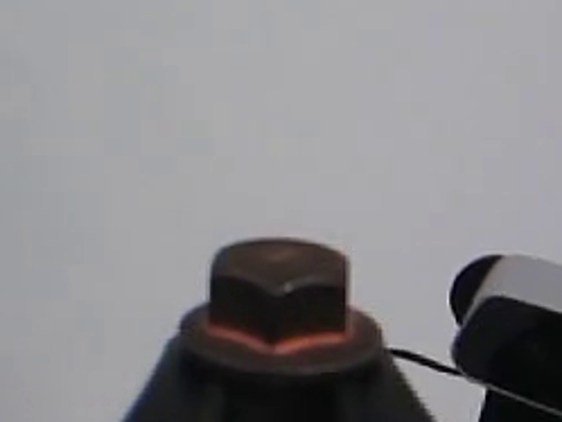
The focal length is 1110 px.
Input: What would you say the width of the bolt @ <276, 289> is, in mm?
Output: approx. 13 millimetres
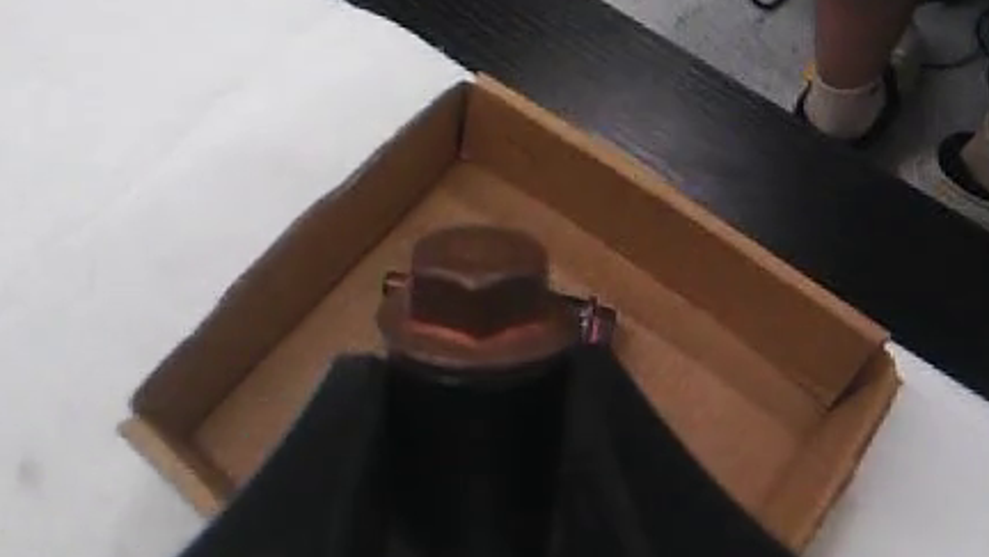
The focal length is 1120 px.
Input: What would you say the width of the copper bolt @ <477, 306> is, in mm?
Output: approx. 17 millimetres
